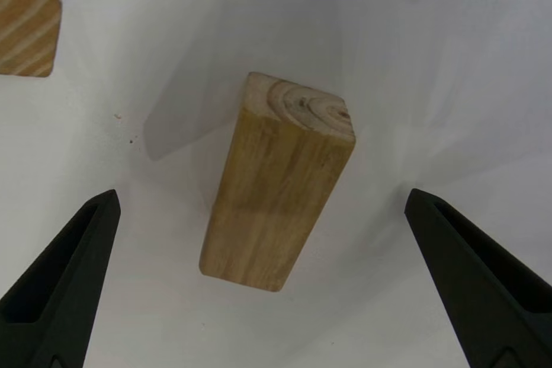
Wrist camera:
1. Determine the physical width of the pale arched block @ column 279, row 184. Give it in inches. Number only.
1.1
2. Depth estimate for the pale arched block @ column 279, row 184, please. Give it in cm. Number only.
10.2
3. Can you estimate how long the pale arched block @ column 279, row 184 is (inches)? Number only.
2.6
